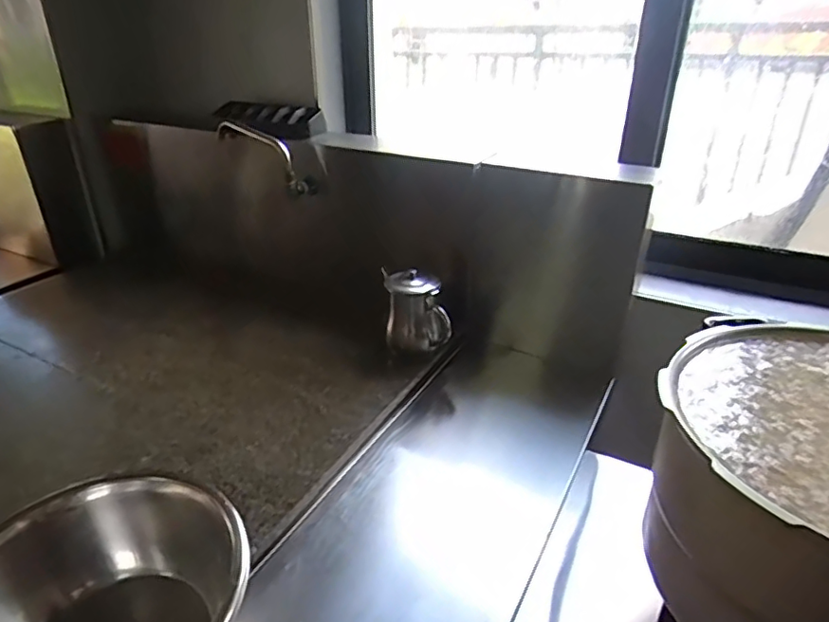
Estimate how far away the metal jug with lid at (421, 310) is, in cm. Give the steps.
Opposite edges: (414, 268), (414, 352)
Physical size ≈ 15.9 cm
Size in the image = 352 − 268 = 84 px
Focal length ≈ 560 px
Distance = focal length × physical size ÷ size in the image = 560 × 15.9 ÷ 84 = 106.0 cm
